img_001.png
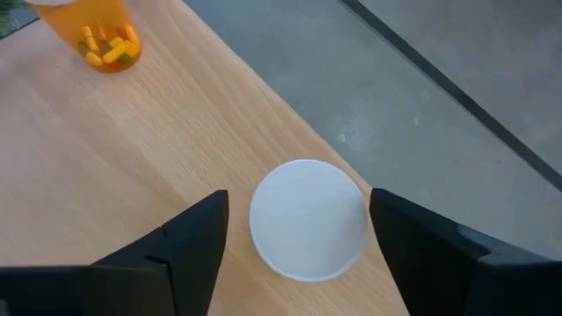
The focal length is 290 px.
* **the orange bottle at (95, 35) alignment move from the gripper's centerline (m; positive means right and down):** (-0.113, -0.064)
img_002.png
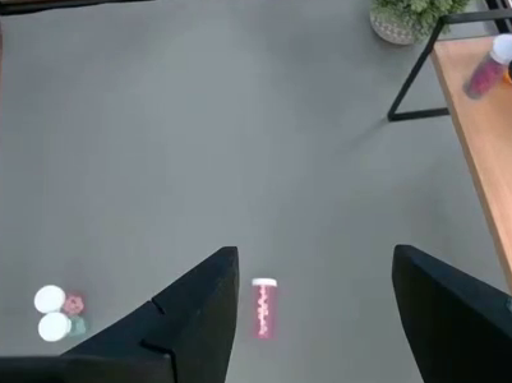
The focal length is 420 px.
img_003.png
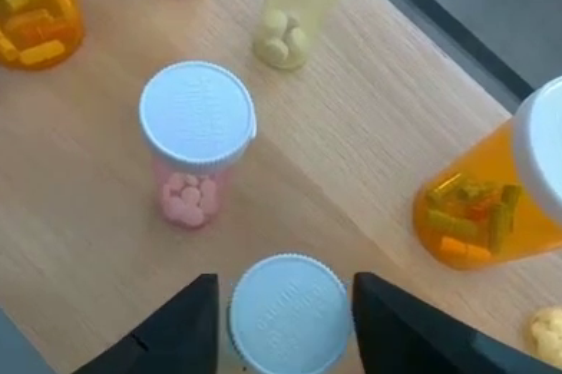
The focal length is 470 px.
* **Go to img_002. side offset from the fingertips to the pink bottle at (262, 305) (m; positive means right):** -0.036
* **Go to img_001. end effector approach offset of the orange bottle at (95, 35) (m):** 0.077
